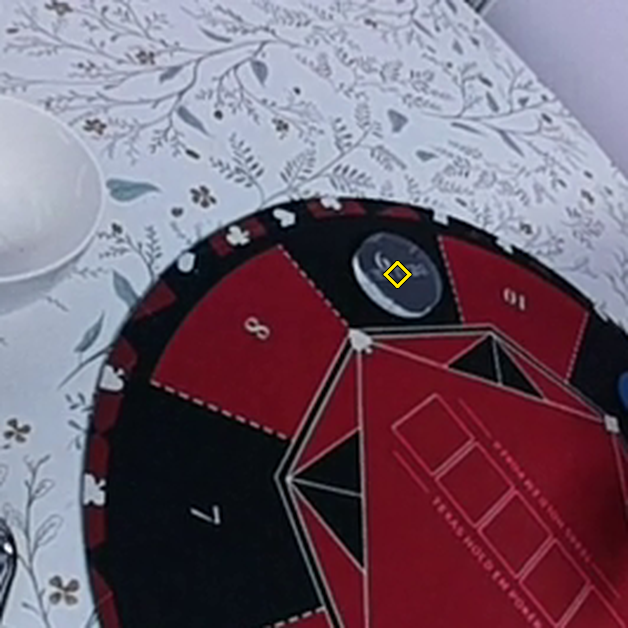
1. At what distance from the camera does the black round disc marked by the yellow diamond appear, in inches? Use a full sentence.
As far as I can tell, the black round disc marked by the yellow diamond is 19.9in from the camera.
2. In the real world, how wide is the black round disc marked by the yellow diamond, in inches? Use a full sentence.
To fit around the black round disc marked by the yellow diamond, the fingers should spread 2.5in.
